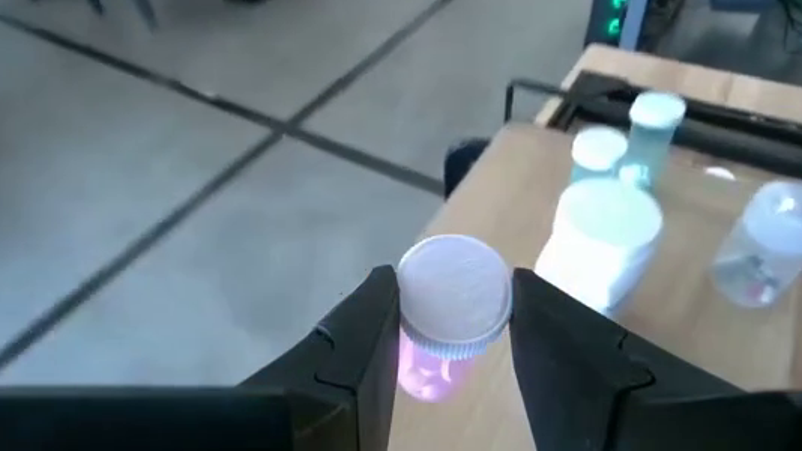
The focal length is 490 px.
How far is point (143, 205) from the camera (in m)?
1.775
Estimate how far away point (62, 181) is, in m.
1.913
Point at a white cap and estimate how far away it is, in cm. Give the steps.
Location: (452, 271)
Edge pixels: (452, 234), (458, 357)
Apparent span = sqrt((458 - 452)^2 + (357 - 234)^2) = 123 px
Real span ≈ 2.7 cm
Distance = focal length * real span / apparent span = 490 * 2.7 / 123 = 10.8 cm
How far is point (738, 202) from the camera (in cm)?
28.4
